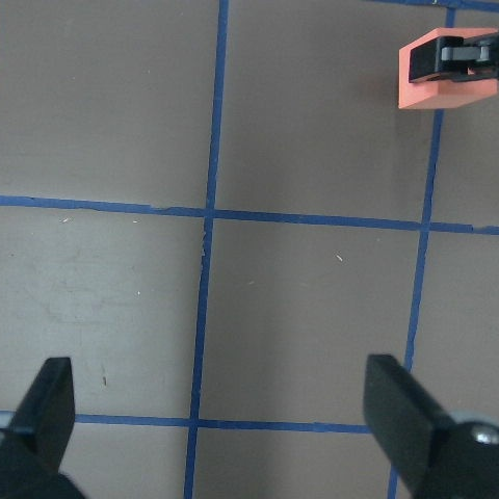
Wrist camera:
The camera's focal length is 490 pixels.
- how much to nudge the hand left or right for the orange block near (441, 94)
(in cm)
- 21.8 cm right
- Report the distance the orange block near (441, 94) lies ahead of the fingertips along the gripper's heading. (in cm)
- 32.0 cm
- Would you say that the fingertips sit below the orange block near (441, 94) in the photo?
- yes
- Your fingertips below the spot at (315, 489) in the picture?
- no
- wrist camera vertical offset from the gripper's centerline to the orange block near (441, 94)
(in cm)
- 11.7 cm up
